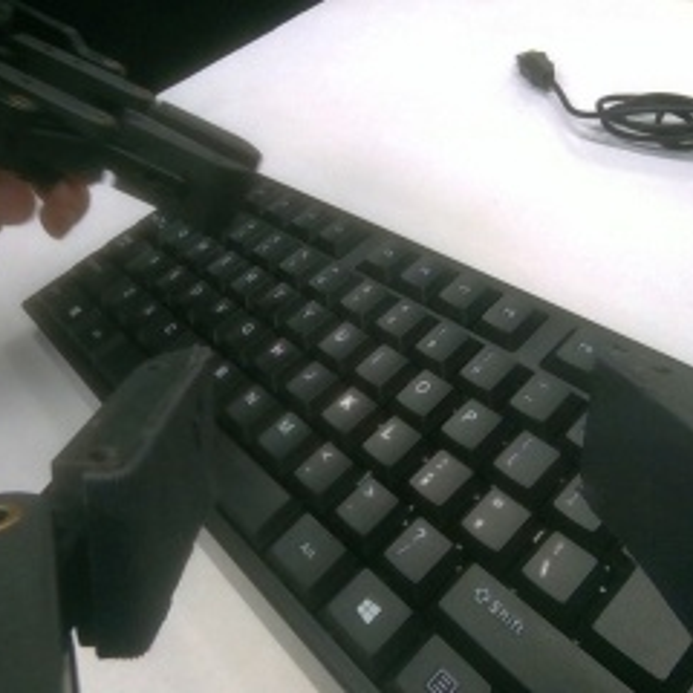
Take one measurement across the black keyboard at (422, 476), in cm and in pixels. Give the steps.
Physical size: about 12.5 cm
Edges: (271, 603), (601, 327)
Apparent size = sqrt((601 - 271)^2 + (603 - 327)^2) = 430 px
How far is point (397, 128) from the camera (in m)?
0.35
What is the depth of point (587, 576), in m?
0.14
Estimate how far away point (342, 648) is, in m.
0.15
